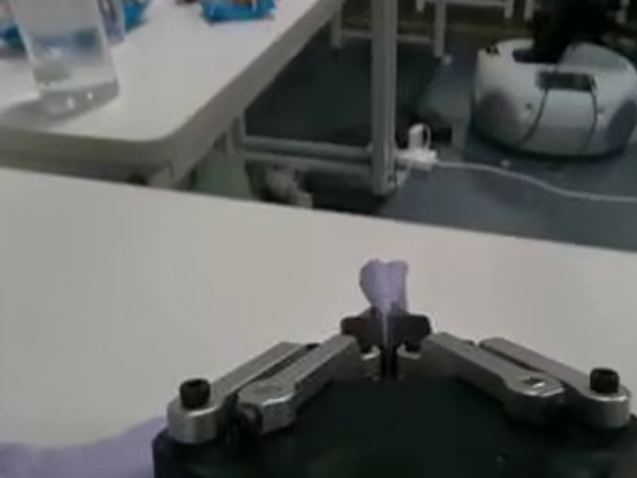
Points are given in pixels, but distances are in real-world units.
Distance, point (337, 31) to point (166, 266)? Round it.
around 273 cm
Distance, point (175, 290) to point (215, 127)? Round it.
around 29 cm
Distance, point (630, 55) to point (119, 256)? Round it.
around 296 cm
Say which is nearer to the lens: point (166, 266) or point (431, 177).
point (166, 266)
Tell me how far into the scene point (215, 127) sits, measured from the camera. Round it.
around 63 cm
